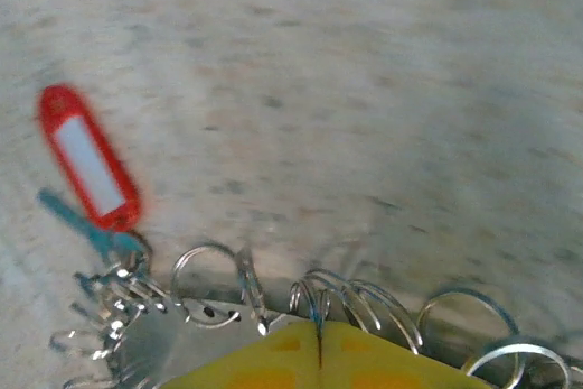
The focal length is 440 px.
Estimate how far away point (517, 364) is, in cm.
9.5
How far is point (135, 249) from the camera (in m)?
0.141
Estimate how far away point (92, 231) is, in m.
0.150
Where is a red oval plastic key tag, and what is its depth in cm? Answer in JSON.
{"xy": [97, 177], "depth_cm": 13.7}
